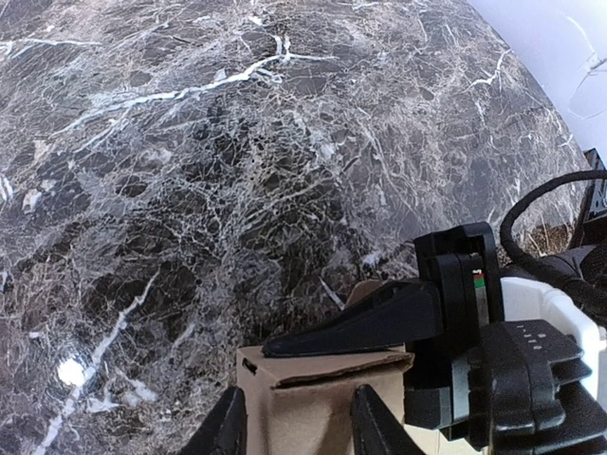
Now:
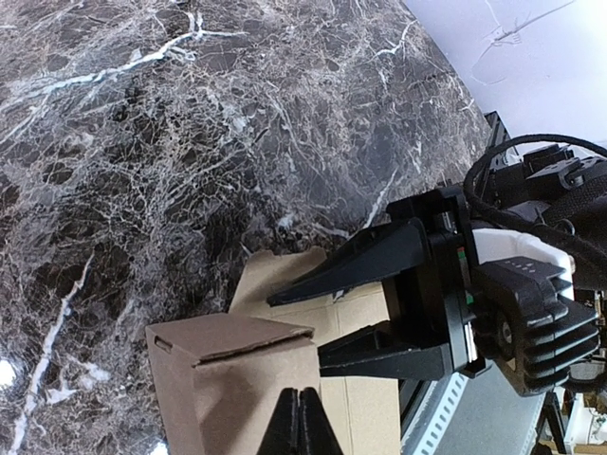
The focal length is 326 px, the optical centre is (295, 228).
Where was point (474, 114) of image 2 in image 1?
[573, 151]
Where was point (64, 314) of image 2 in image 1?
[120, 327]
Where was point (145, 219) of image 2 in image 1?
[218, 242]
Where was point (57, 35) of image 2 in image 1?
[141, 53]
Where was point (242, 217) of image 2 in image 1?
[324, 250]
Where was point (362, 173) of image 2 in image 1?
[458, 212]
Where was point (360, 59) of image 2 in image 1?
[456, 88]
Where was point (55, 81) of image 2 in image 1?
[137, 97]
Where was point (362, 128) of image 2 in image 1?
[459, 162]
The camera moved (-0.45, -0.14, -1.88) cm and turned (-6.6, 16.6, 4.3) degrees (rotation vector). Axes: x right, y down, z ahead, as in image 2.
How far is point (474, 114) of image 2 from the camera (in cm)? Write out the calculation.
Match in image 1: (573, 151)
Lens distortion: too large to triangulate
Estimated depth ≈ 46.6 cm
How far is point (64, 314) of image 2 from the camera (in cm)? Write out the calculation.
Match in image 1: (120, 327)
Lens distortion: too large to triangulate
Estimated depth ≈ 14.9 cm
